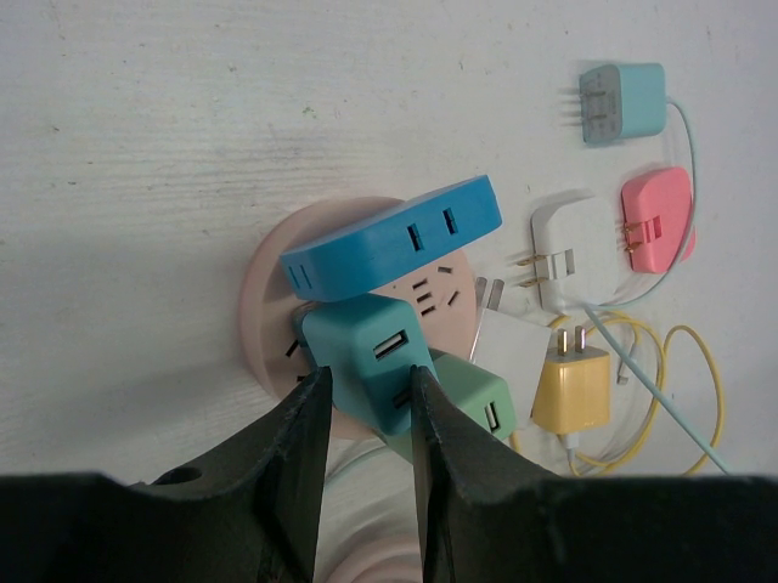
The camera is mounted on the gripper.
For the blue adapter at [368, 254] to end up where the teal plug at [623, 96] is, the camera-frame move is 131 millimeters to the right, 99 millimeters up and 136 millimeters forward.
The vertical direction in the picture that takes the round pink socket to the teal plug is up.
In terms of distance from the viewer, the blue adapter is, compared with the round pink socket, closer.
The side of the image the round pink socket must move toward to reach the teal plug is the right.
